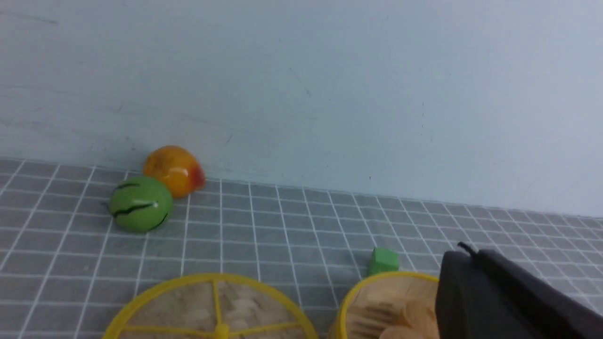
Question: distance camera the surface at (447, 100)
Options: 71.0 cm | 43.4 cm | 115.9 cm | 26.6 cm
Answer: 71.0 cm

Question: How much is the distance from the surface at (22, 268) to the surface at (372, 16)?
Options: 54.3 cm | 30.2 cm
Answer: 54.3 cm

Question: Determine the distance from the surface at (447, 100) to the surface at (281, 286).
Options: 82.8 cm | 41.3 cm
Answer: 41.3 cm

Question: distance from camera to the surface at (281, 286)?
Options: 105.8 cm | 53.8 cm | 27.3 cm
Answer: 53.8 cm

